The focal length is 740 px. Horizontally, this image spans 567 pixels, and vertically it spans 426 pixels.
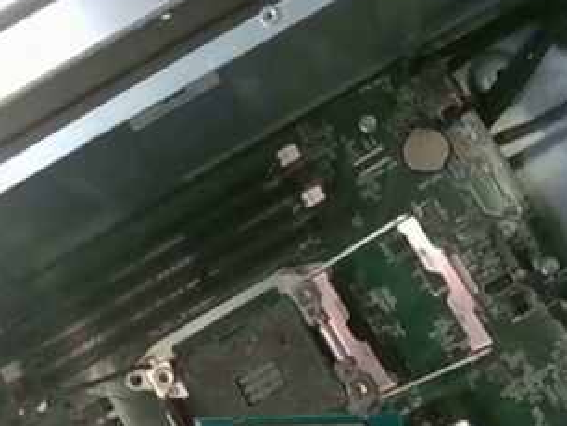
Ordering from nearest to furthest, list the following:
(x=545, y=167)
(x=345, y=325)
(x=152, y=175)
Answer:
1. (x=152, y=175)
2. (x=345, y=325)
3. (x=545, y=167)

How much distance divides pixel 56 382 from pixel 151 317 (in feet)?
0.164

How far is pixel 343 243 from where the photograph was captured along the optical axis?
1.065 ft

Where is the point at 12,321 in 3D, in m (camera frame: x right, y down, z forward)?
(-0.118, 0.047, 0.313)

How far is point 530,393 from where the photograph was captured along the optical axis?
31.8 cm

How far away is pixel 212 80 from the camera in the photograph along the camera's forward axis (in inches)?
8.83

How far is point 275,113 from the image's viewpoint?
31.0cm

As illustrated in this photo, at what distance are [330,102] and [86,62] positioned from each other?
16.7 cm

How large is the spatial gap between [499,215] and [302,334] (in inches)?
3.97

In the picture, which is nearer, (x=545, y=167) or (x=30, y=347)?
(x=30, y=347)

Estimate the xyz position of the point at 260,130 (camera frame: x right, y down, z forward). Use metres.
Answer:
(-0.010, -0.035, 0.319)

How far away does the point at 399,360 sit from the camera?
1.046 feet

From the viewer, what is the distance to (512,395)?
317 millimetres

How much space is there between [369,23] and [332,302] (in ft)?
0.383

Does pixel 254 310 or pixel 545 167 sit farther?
pixel 545 167

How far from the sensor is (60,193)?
242mm

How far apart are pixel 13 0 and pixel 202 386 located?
210 mm

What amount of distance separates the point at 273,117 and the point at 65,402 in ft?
0.501

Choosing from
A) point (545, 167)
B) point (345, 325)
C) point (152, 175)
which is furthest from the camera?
point (545, 167)

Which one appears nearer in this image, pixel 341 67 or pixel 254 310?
pixel 341 67

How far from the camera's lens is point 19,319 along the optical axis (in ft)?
1.039

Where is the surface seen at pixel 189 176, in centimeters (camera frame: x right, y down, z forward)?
(-4.1, -1.6, 32.4)

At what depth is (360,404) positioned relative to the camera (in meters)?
0.310
